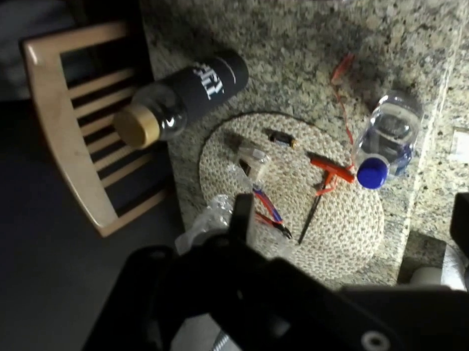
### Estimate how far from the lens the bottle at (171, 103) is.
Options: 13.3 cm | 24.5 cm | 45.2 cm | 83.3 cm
45.2 cm

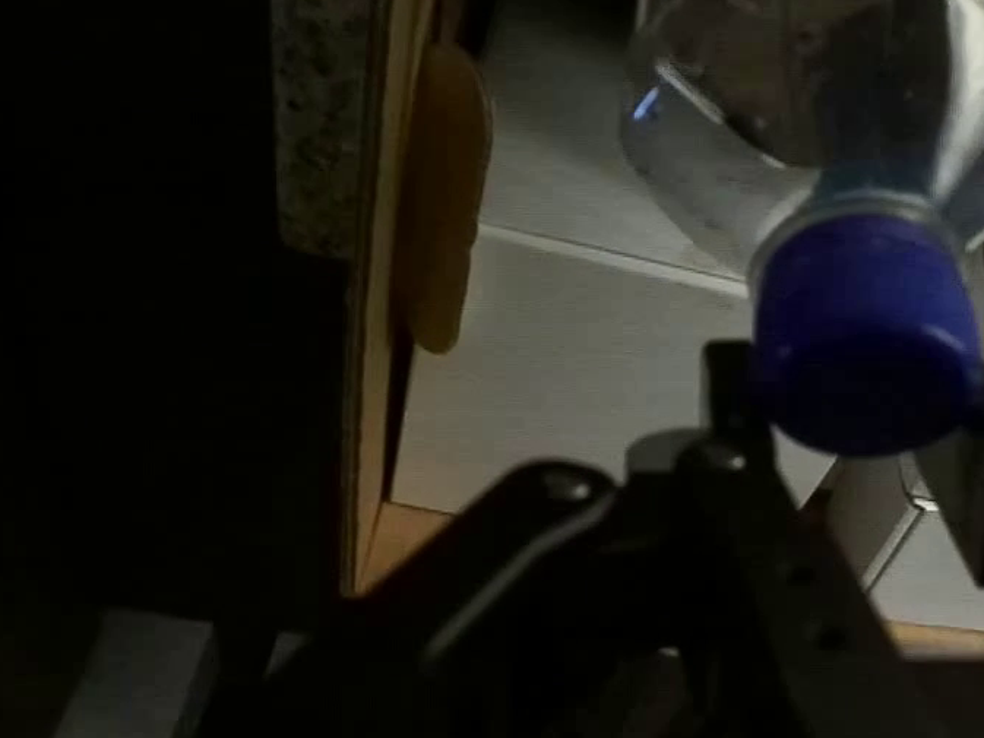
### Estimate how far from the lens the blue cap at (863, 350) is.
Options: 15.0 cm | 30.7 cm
15.0 cm

